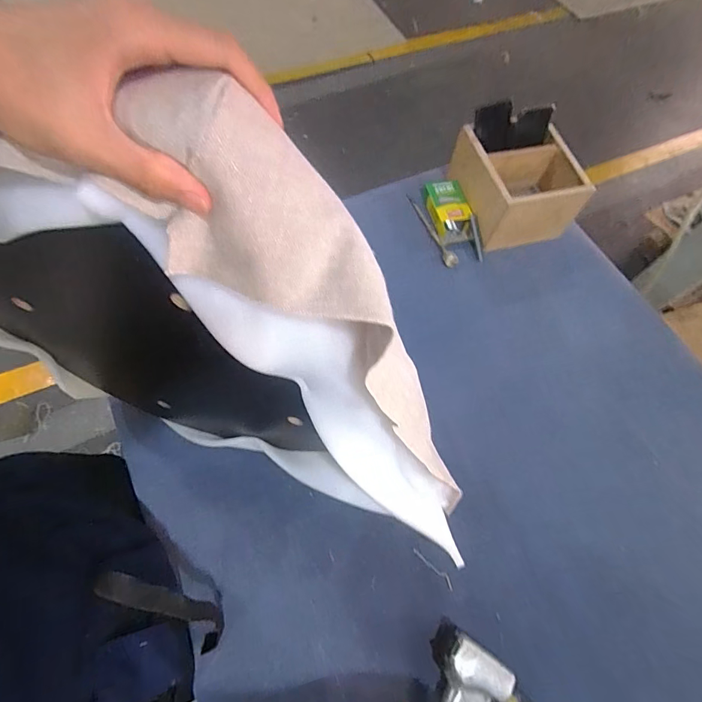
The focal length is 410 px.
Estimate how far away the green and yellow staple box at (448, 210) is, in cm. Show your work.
Endpoints: (428, 182), (454, 241)
Physical size ≈ 13.5 cm
Apparent size = √((454 − 428)² + (241 − 182)²) = 64 px
Distance from the camera = focal length × physical size / apparent size = 410 × 13.5 / 64 = 86.5 cm
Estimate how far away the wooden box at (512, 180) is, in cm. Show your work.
Endpoints: (447, 176), (588, 176)
Physical size ≈ 29.0 cm
Apparent size = 588 − 447 = 141 px
Distance from the camera = focal length × physical size / apparent size = 410 × 29.0 / 141 = 84.3 cm
